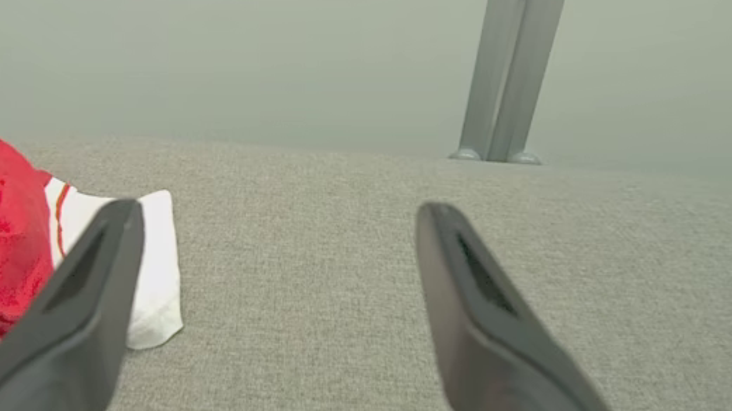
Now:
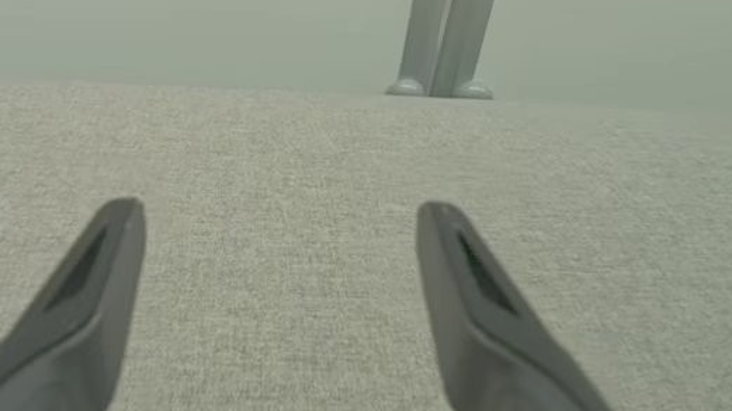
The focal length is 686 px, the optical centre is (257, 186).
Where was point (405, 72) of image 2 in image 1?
[464, 142]
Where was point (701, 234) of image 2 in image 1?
[680, 260]
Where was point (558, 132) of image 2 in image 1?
[582, 188]
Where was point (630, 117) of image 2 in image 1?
[641, 179]
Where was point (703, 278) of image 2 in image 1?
[675, 286]
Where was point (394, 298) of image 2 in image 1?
hidden
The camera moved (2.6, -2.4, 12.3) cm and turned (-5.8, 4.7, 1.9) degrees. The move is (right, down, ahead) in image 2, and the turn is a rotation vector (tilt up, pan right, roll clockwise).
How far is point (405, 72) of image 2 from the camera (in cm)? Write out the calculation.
Match in image 1: (464, 142)
Lens distortion: small
With the camera's turn undone = (464, 142) rotated by (5.8, -4.7, -1.9) degrees = (403, 67)
Parallax in y = 67 - 72 = -5 px, too small to triangulate
Depth by eye ≈ 68.1 cm
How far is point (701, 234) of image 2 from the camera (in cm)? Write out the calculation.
Match in image 1: (680, 260)
Lens distortion: small
With the camera's turn undone = (680, 260) rotated by (5.8, -4.7, -1.9) degrees = (605, 176)
Parallax in x = 605 - 701 = -96 px
Pixels from centre = 605 - 257 = 348 px
Depth = (focal length × move right - pixels from centre × move ahead) / parallax = (686 × 2.6 - 348 × 12.3) / (-96) = (1783.6 - 4280.4) / (-96) = -2496.8 / (-96) = 26.0 cm
